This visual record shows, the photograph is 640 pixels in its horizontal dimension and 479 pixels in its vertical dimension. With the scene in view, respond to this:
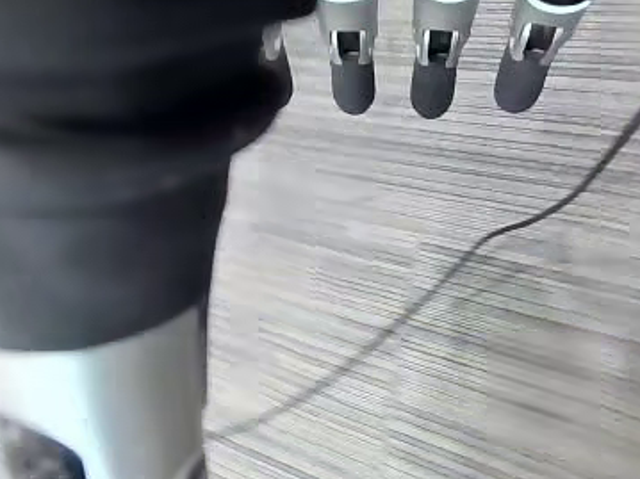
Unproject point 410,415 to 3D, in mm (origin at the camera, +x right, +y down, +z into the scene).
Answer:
(108, 208, 640)

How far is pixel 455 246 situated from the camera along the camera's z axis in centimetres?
60.7

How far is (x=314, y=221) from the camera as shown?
0.697 m

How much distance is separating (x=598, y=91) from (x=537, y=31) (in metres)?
0.473

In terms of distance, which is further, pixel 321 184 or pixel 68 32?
pixel 321 184

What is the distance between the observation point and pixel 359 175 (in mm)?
665

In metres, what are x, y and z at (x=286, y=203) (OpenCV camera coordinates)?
(-0.044, -0.048, 0.719)

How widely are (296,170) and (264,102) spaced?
65.2 centimetres

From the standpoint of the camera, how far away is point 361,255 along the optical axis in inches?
26.20

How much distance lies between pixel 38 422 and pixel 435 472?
62.6cm

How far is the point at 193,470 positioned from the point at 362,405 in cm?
61.3

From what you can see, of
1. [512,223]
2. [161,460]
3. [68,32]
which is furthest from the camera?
[512,223]

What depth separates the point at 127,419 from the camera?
7.5 centimetres

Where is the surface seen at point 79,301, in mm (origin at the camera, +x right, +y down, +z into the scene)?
(-28, 7, 66)

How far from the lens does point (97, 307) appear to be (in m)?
0.067

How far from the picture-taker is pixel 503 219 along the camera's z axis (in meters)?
0.579

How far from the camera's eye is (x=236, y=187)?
760 mm

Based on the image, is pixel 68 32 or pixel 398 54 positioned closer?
pixel 68 32

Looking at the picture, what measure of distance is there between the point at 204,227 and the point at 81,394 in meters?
0.026

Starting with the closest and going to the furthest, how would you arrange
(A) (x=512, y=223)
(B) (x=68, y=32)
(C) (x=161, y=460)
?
(B) (x=68, y=32) → (C) (x=161, y=460) → (A) (x=512, y=223)

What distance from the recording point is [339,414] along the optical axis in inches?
27.08

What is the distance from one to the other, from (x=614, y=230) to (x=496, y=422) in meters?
0.242
